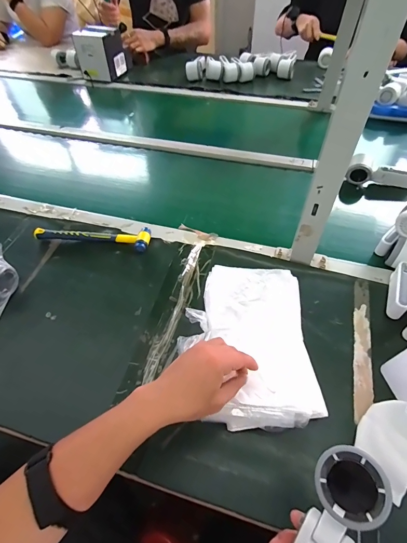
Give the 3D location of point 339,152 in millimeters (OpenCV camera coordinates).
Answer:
(182, -159, 409)

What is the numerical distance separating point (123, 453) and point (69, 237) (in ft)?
1.529

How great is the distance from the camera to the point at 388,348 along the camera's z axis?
50.1 cm

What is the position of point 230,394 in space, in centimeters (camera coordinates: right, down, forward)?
(3.3, 14.9, 36.8)

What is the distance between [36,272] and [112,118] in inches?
39.54

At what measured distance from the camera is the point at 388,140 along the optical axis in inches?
40.10

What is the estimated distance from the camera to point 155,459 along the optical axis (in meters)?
0.403

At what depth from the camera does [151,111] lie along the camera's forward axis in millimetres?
1720

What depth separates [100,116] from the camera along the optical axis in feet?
4.364

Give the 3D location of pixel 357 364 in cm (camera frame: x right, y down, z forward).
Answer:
(24.3, 14.6, 47.8)

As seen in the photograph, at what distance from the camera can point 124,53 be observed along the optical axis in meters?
1.184

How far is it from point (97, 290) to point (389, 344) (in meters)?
0.524

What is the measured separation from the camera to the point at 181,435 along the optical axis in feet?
1.384

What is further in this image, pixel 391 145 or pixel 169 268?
pixel 391 145

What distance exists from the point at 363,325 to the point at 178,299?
1.060 feet

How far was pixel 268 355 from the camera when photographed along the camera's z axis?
0.437m

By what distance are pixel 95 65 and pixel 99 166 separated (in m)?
1.063

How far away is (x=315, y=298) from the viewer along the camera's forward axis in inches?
21.34

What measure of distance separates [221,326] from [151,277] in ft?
0.643

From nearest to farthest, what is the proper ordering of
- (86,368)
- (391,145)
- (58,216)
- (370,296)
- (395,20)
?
(395,20)
(86,368)
(370,296)
(58,216)
(391,145)

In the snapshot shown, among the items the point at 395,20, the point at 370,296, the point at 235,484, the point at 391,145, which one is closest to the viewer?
the point at 395,20

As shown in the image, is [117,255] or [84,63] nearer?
[117,255]

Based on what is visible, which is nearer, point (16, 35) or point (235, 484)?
point (235, 484)
